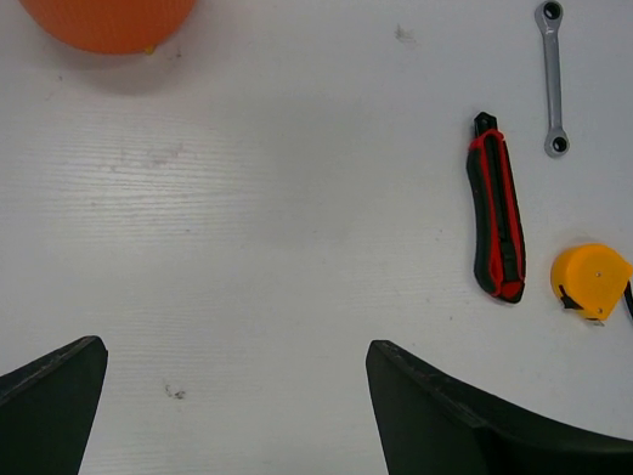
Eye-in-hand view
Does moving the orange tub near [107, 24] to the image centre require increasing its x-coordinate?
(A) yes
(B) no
A
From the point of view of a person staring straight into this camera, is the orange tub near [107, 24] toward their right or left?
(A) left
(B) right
B
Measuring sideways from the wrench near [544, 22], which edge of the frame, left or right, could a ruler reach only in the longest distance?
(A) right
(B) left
B
